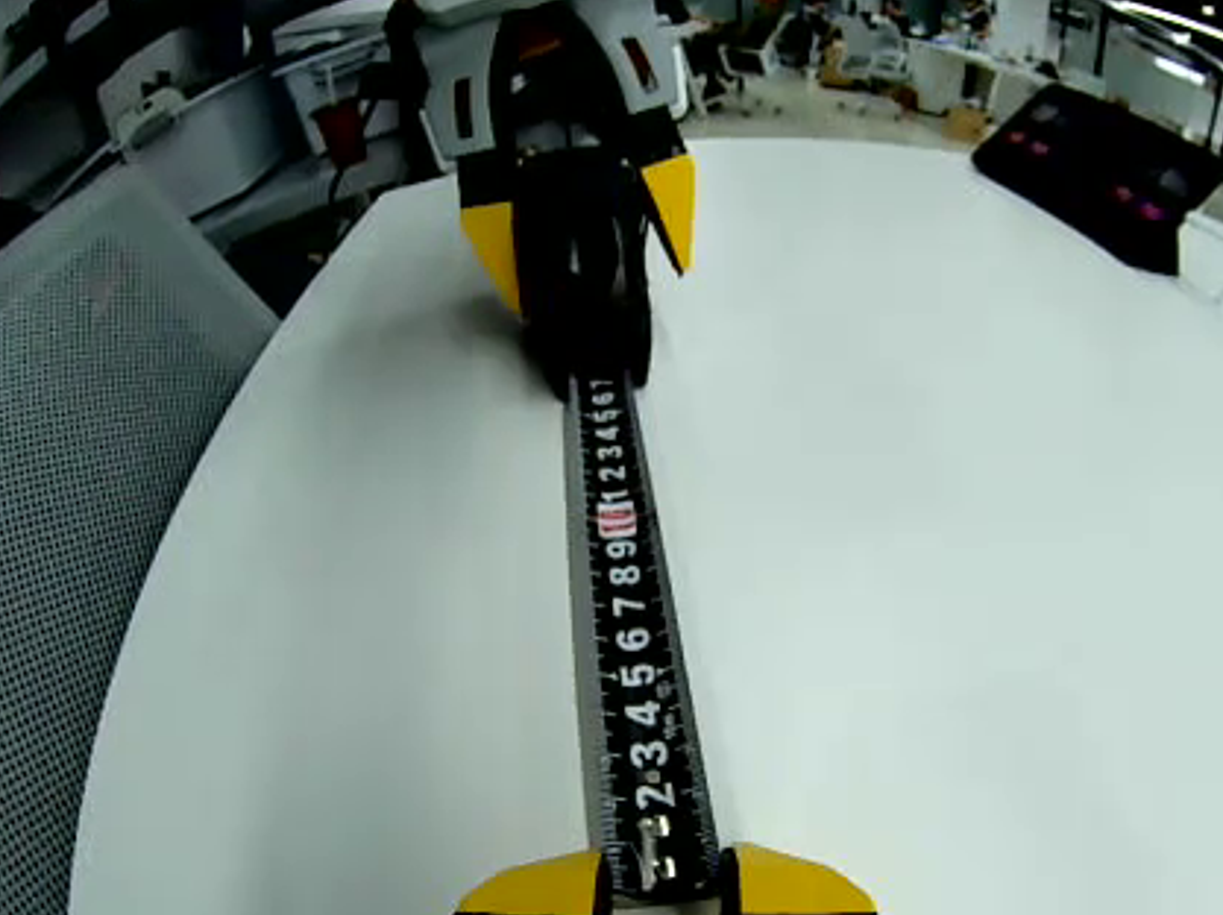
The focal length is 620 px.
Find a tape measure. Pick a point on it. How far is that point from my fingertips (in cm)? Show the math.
Where the fingertips would meet: at (684, 826), depth ≈ 12.5 cm
Tape measure: at (655, 837), depth ≈ 11.9 cm
Ahead = object depth − fingertip depth = 11.9 − 12.5 = -0.6 cm
Right of the fingertips ≈ -0.6 cm
Down from the fingertips ≈ -0.1 cm
Total distance = √(ahead² + right² + down²) = √((-0.6)² + (-0.6)² + (-0.1)²) = 0.9 cm
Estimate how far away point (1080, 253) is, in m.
0.317
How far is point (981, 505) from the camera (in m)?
0.182
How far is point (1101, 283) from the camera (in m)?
0.286
